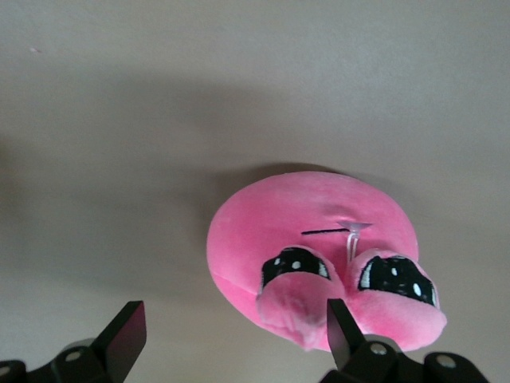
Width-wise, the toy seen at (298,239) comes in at 6 inches.
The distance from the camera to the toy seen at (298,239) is 9 inches.
